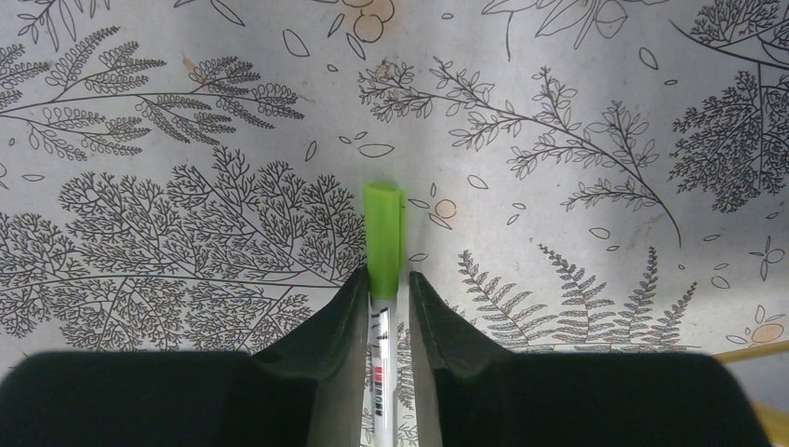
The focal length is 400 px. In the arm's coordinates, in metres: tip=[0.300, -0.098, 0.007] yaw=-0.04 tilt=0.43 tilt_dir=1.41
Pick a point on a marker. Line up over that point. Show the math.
Marker: pixel (383, 242)
Spot straight below the gripper: (390, 278)
Gap right in the image ≈ -0.002 m
Gap up in the image ≈ 0.017 m
Image right, in the arm's axes = (cos(yaw), sin(yaw)) = (cos(-0.04), sin(-0.04)) = (0.999, -0.040)
Image up, in the arm's axes = (-sin(yaw), cos(yaw)) = (0.040, 0.999)
Move = gap right * image right + gap up * image up = -0.002 * (0.999, -0.040) + 0.017 * (0.040, 0.999) = (-0.001, 0.017) m
New position = tip + move = (0.300, -0.098) + (-0.001, 0.017) = (0.299, -0.081) m
Length of the move = sqrt((-0.001)^2 + 0.017^2) = 0.017 m
Lined up before the move (within 0.02 m)? 0.017 < 0.02, so yes
